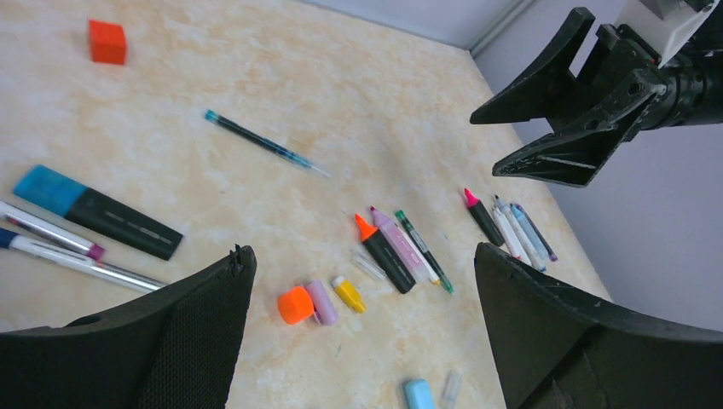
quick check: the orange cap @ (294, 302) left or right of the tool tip Left
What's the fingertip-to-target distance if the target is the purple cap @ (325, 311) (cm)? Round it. 19 cm
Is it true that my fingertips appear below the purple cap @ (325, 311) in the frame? No
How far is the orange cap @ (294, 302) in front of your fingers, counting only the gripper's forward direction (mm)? 50 mm
